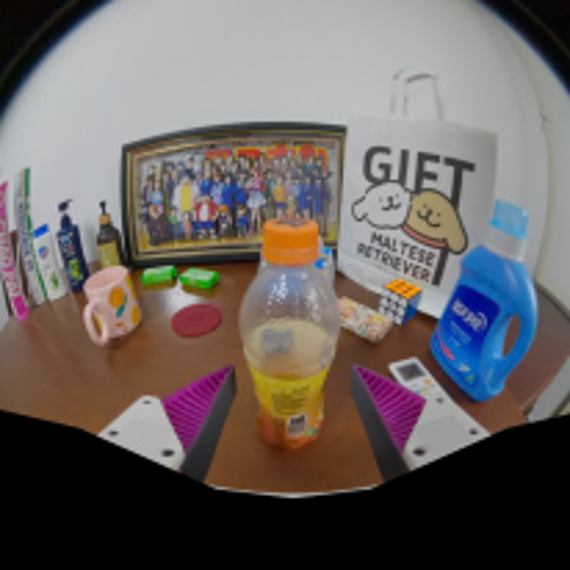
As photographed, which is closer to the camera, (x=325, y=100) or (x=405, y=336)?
(x=405, y=336)

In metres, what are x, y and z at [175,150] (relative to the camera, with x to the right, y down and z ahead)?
(-0.285, -0.341, 0.504)

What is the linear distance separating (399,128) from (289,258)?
38.3 cm

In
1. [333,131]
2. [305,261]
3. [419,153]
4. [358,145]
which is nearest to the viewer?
[305,261]

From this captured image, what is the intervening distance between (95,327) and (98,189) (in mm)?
536

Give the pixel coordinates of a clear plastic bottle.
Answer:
(289,338)

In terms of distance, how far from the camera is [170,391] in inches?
10.22

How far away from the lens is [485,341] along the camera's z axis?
20.5 centimetres

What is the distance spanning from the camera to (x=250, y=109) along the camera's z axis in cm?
51.7

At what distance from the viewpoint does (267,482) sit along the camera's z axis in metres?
0.17

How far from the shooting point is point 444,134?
0.852 feet

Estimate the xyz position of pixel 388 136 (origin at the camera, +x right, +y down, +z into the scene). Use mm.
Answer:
(184, -266, 344)

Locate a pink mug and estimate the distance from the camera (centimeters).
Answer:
[112,305], 31.4 centimeters

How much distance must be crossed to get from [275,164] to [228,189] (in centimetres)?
13.0

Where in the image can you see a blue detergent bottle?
(491, 314)

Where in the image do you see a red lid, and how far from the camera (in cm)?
[200,319], 39.7 cm

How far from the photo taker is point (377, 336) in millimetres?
338

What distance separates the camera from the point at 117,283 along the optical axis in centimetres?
31.8

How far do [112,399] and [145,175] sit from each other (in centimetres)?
54.5

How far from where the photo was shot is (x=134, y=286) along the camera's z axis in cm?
50.1

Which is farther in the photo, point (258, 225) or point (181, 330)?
point (258, 225)

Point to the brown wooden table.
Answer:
(95, 385)
